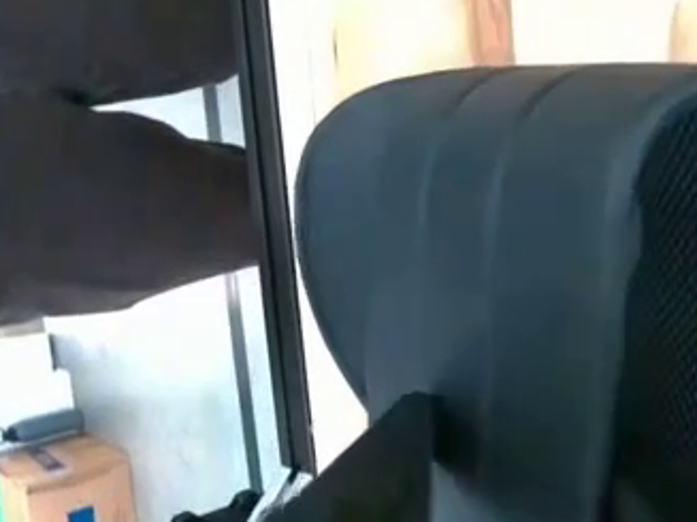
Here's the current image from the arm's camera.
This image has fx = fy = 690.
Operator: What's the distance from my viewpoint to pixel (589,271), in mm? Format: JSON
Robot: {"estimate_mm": 72}
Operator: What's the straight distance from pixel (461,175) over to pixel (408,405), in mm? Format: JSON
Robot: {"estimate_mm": 33}
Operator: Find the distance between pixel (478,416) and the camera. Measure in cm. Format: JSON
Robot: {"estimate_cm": 9.2}
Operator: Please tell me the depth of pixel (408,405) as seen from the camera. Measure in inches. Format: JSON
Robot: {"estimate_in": 3.8}
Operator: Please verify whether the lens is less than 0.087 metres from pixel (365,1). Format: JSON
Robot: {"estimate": false}
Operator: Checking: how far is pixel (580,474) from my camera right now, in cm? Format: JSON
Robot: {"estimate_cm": 7.7}
